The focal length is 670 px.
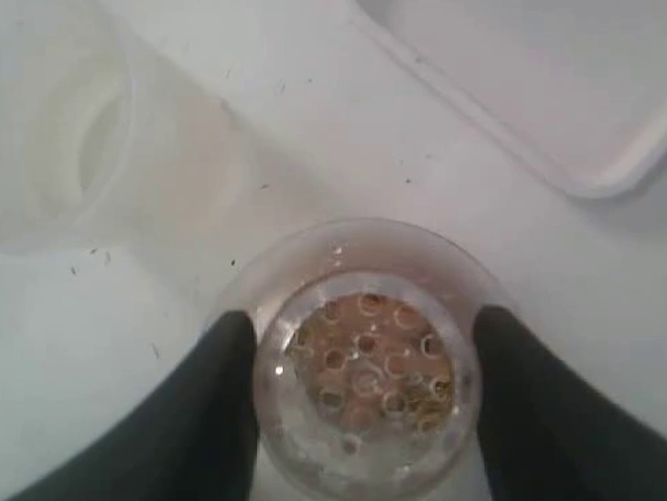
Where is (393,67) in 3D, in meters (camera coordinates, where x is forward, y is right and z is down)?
(0.327, 0.030, -0.092)

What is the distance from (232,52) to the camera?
338 millimetres

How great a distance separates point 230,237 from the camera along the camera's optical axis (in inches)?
13.22

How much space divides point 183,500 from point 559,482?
4.7 centimetres

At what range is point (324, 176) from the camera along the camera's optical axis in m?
0.330

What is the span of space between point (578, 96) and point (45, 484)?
0.298m

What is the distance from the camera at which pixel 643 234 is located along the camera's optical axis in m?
0.310

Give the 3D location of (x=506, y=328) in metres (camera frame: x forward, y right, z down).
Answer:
(0.111, 0.029, 0.013)

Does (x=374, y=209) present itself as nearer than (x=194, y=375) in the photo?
No

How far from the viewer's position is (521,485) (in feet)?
0.341

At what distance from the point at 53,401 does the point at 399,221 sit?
195 mm

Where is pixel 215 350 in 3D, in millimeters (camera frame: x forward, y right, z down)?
(105, -18, 15)

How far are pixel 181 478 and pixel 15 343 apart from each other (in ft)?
0.979

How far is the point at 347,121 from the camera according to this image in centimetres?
32.9

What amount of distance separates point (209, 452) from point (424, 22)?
274 millimetres

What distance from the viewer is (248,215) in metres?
0.335

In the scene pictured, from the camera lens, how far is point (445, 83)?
320mm

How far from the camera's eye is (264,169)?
334mm

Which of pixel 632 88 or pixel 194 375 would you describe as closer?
pixel 194 375

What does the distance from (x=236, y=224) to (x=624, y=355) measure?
194mm
